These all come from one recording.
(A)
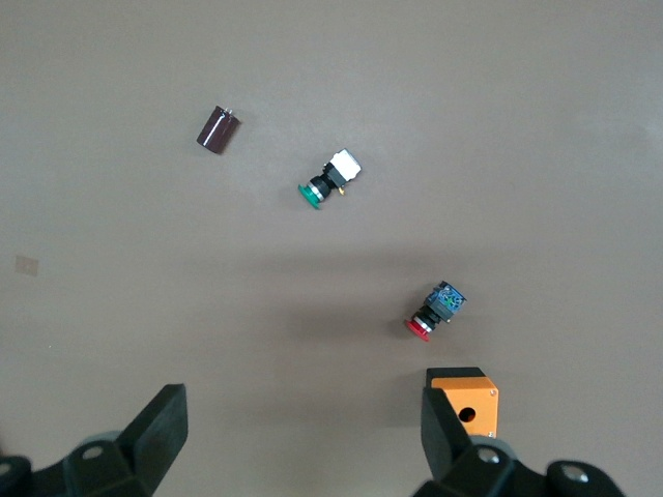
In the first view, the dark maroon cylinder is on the left.
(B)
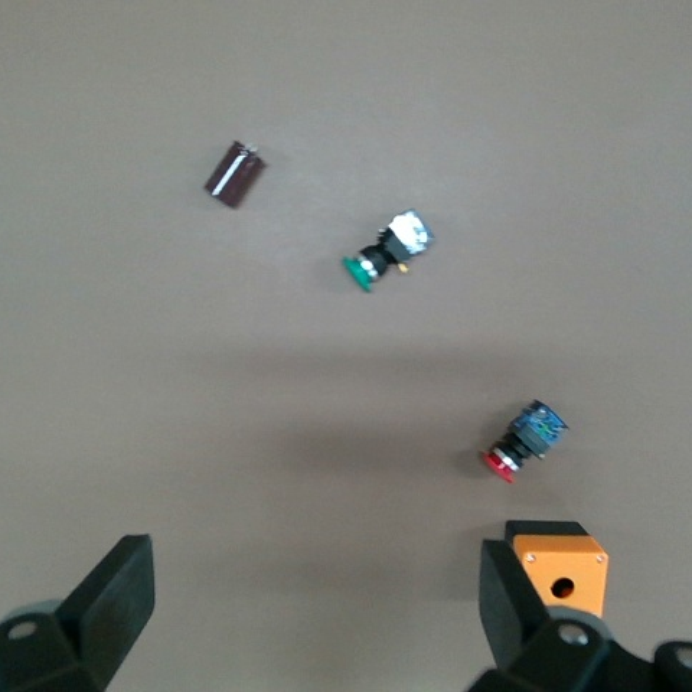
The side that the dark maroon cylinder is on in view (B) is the left.
